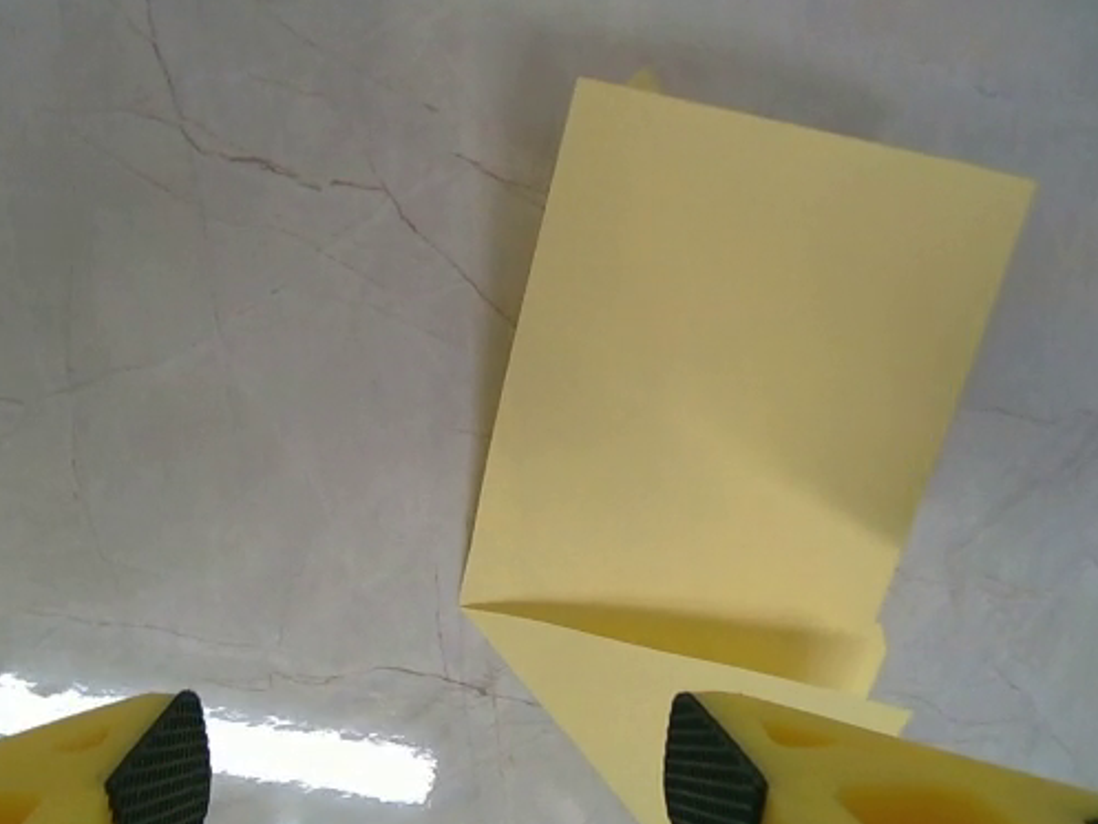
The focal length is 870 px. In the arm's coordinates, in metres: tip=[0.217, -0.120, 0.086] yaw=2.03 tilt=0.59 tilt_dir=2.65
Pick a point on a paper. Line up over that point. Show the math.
Paper: pixel (761, 297)
Where the gripper would land: (243, 565)
Error right in the image: about 0.096 m
Error up in the image: about 0.047 m
Image right, in the arm's axes = (cos(yaw), sin(yaw)) = (cos(2.03), sin(2.03)) = (-0.443, 0.896)
Image up, in the arm's axes = (-sin(yaw), cos(yaw)) = (-0.896, -0.443)
Move = error right * image right + error up * image up = 0.096 * (-0.443, 0.896) + 0.047 * (-0.896, -0.443) = (-0.085, 0.065) m
Target = tip + move = (0.217, -0.120) + (-0.085, 0.065) = (0.132, -0.055) m
Distance to move = sqrt((-0.085)^2 + 0.065^2) = 0.107 m
Lined up before moving (within 0.02 m)? 0.107 >= 0.02, so no
